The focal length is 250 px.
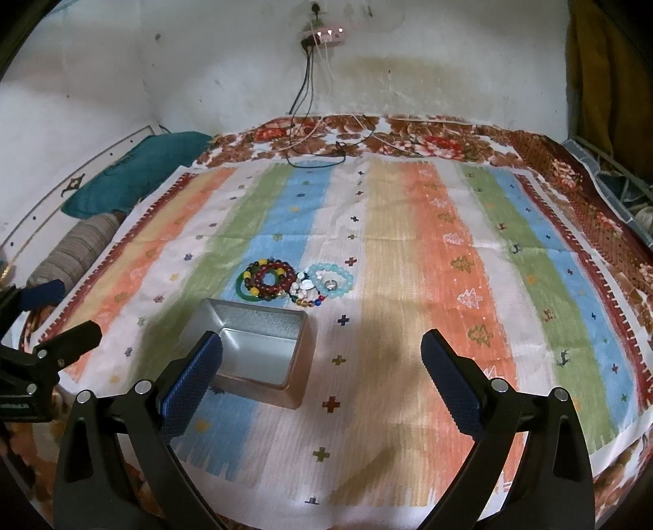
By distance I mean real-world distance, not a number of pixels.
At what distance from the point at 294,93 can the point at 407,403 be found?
110.9 centimetres

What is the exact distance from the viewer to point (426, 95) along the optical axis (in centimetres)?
77.9

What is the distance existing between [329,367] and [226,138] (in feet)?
3.581

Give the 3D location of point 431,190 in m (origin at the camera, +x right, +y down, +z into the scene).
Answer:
(0.262, -0.188, 0.565)

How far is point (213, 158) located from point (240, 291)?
30.11 inches

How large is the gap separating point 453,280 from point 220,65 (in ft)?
4.012

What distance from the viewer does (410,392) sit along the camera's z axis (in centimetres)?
24.4

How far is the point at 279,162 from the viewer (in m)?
0.771

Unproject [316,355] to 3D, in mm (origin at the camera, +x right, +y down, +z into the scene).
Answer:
(-12, 109, 296)

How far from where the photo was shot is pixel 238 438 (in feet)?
0.702

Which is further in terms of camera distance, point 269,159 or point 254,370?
point 269,159

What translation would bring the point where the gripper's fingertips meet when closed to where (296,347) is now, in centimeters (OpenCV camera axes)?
(-3.0, 4.3, 10.9)

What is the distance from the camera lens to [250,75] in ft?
2.697

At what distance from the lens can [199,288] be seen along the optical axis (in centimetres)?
39.6

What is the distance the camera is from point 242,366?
0.947ft

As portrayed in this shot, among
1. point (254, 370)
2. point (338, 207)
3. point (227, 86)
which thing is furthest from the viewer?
point (227, 86)

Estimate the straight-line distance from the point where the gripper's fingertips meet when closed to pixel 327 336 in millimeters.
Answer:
191

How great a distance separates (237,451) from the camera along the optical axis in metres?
0.200

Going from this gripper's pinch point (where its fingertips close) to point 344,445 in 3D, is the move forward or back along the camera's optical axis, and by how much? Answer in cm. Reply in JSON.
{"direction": "forward", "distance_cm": 7.6}

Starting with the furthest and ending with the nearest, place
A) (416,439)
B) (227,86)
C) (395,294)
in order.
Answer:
(227,86) → (395,294) → (416,439)

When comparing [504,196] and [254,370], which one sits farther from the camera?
[504,196]

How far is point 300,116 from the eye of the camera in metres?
0.945

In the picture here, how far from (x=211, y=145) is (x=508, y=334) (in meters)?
1.214

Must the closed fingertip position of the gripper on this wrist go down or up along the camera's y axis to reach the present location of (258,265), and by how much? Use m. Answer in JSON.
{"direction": "up", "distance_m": 0.039}

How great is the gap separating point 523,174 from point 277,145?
0.911 m

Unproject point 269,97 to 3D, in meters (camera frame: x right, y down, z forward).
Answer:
(-0.242, -0.735, 0.893)

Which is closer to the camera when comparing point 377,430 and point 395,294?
point 377,430
